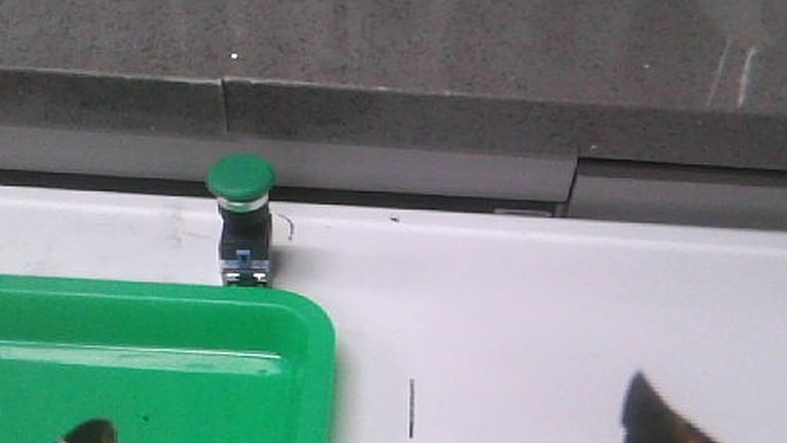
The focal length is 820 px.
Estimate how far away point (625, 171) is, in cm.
53.6
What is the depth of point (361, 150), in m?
0.539
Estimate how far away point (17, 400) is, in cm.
42.8
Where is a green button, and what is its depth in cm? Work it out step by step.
Pixel: (239, 178)
Endpoints: (207, 178), (274, 178)
Size in the image = 274 − 207 = 67 px
True size ≈ 3.7 cm
Depth = focal length × true size / size in the image = 820 × 3.7 / 67 = 45.3 cm
